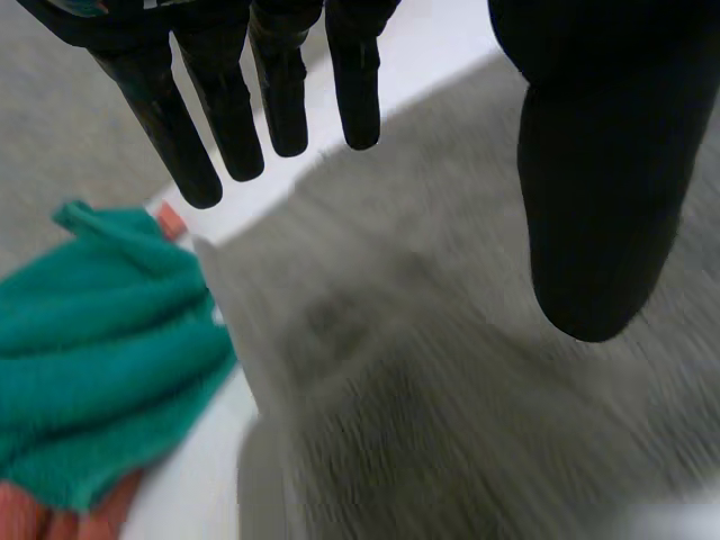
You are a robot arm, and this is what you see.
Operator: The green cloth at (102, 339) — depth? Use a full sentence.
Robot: The z-distance from the camera to the green cloth at (102, 339) is 10.3 in.
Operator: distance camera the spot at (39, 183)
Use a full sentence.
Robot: Measured from the camera, the spot at (39, 183) is 22.1 in away.
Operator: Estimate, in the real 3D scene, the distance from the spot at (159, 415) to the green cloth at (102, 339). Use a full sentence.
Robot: The distance from the spot at (159, 415) to the green cloth at (102, 339) is 2.7 in.
